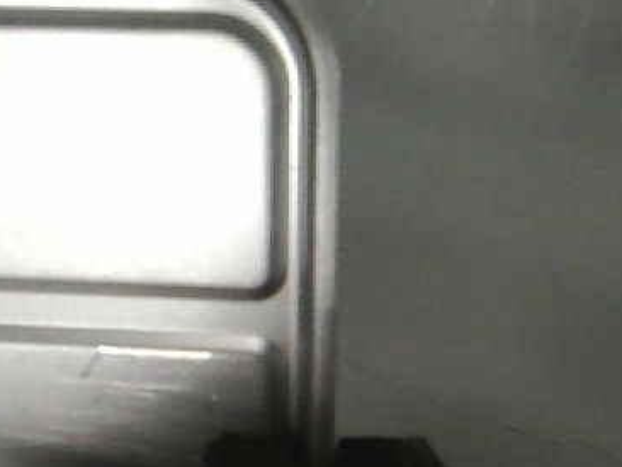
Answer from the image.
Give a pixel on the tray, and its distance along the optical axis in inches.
(19, 163), 4.5 inches
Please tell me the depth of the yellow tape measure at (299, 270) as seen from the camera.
No yellow tape measure in view.
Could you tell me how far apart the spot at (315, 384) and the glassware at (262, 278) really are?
No glassware in view.
